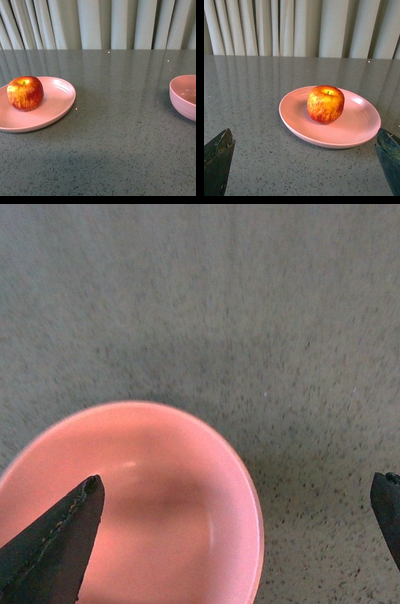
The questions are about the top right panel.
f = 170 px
**Question:** Quick one: is the apple at (x=326, y=104) under 0.2 m wide?
(a) Yes (b) No
**Answer:** a

**Question:** Find the depth of the bench at (x=212, y=96).
(a) 0.23 m (b) 0.83 m (c) 0.12 m (d) 0.44 m
**Answer:** d

